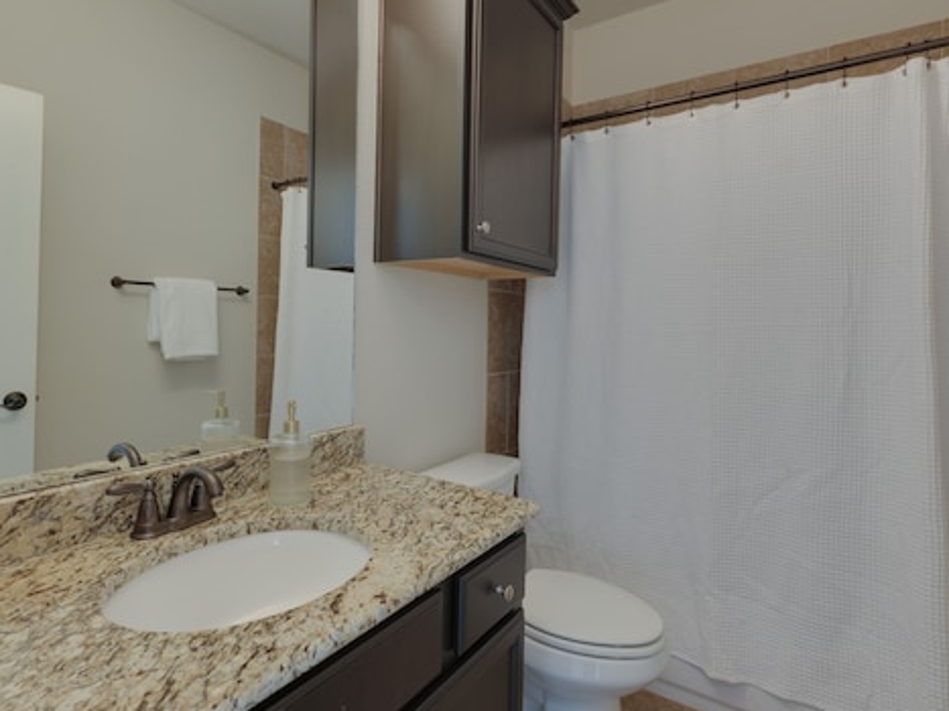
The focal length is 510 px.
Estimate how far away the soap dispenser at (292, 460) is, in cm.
101.8
